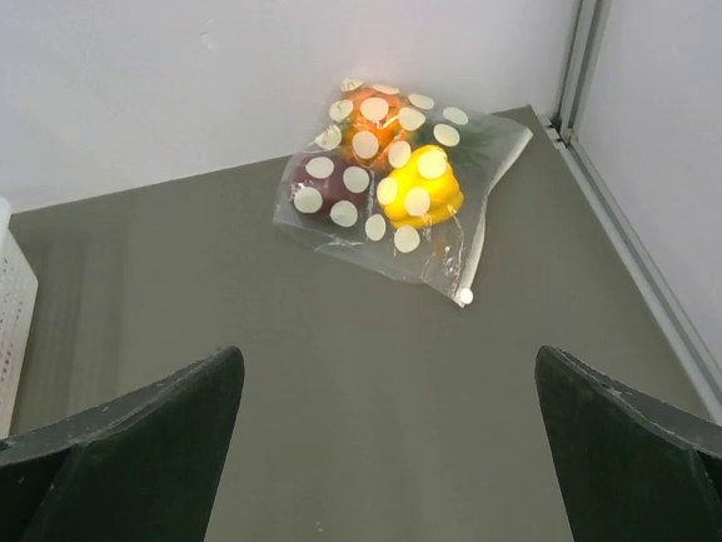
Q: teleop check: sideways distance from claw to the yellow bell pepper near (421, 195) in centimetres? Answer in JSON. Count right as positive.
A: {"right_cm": 2.6}
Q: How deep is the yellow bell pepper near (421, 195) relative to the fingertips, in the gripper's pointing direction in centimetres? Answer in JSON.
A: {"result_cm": 32.1}
